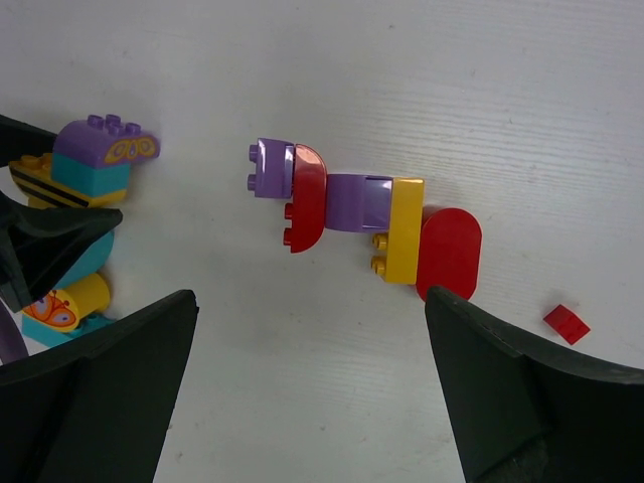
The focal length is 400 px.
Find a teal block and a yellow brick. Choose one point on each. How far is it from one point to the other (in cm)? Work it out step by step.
Teal block: pixel (78, 176), depth ≈ 24.2 cm
Yellow brick: pixel (396, 267), depth ≈ 23.9 cm
Difference in the image plane ≈ 20.2 cm
Depth difference = 24.2 - 23.9 = 0.3 cm
Straight-line distance = √(difference in the image plane² + depth difference²) = √(20.2² + 0.3²) = 20.2 cm
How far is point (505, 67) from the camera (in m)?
0.252
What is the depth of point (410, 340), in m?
0.287
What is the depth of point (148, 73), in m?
0.287
